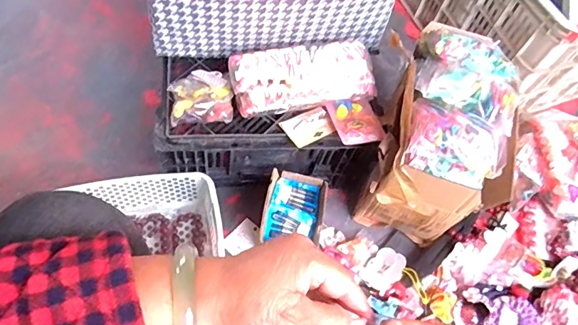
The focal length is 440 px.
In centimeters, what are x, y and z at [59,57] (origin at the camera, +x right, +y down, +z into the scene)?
(-51.7, -23.6, 98.4)

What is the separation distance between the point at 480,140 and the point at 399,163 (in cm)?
12.1

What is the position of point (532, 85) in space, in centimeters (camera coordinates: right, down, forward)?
(52.3, -16.4, 93.8)

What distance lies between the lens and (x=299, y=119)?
0.742 meters

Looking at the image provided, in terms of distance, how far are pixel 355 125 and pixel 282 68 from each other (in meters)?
0.154

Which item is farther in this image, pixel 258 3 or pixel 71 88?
pixel 71 88

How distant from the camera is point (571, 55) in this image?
87.0 cm

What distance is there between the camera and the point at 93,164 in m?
0.877

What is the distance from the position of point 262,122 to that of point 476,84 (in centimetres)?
33.9

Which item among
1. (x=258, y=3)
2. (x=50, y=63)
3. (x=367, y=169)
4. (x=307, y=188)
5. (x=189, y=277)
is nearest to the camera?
(x=189, y=277)

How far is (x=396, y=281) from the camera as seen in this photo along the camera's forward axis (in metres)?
0.790

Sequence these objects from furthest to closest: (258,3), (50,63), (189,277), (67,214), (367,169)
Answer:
(50,63), (367,169), (258,3), (67,214), (189,277)

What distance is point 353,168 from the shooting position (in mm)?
899

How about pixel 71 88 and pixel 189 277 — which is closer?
pixel 189 277

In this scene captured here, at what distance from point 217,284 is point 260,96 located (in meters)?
0.453

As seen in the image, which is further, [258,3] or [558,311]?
[558,311]

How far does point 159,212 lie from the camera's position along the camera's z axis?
2.683ft

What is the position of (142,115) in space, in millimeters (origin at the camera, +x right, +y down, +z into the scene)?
(-306, -97, 914)

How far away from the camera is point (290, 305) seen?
258 millimetres

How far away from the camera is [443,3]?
1.058 meters

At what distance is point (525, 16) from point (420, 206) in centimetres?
46.3

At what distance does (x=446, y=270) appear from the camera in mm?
821

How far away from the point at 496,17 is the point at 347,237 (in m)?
0.562
